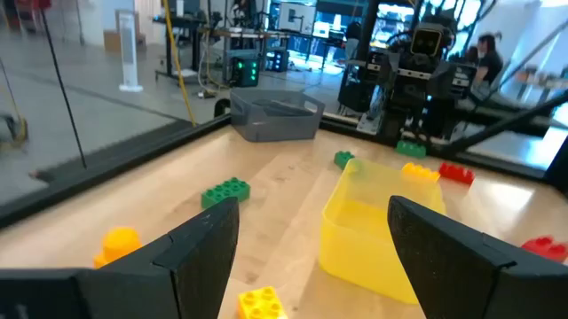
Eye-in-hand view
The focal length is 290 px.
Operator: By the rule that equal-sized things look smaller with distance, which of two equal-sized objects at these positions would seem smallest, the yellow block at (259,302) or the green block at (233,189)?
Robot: The green block
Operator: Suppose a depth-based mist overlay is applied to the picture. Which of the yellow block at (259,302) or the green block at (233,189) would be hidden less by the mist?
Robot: The yellow block
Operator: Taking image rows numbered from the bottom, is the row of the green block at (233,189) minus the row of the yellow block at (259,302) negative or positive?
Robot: Positive
